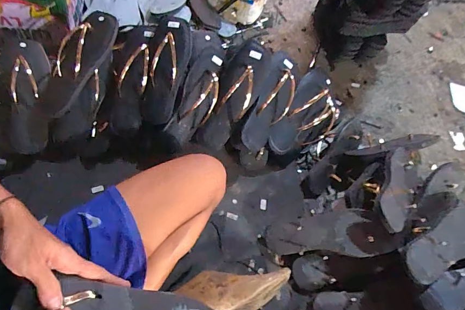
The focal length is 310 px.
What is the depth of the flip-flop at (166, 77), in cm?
67.4
